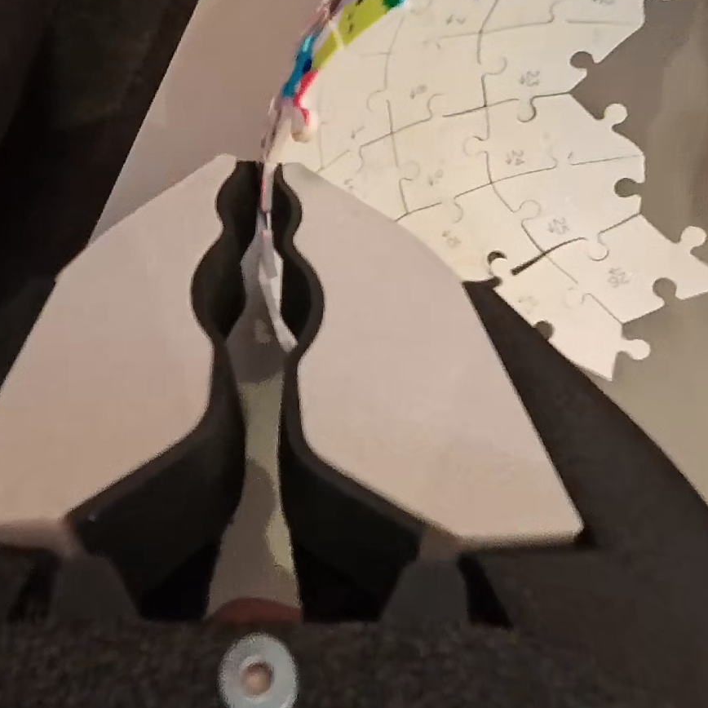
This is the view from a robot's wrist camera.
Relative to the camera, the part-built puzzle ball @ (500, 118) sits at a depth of 18.6 centimetres.
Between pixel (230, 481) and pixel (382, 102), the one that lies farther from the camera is pixel (382, 102).
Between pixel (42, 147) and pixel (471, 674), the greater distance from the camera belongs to pixel (42, 147).
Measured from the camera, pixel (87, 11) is 17.9 centimetres away.
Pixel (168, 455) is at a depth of 7.1 centimetres.
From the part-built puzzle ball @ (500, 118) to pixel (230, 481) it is 14.8 centimetres.
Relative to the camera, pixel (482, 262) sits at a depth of 19.9 centimetres.
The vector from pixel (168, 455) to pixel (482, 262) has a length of 14.5 centimetres.
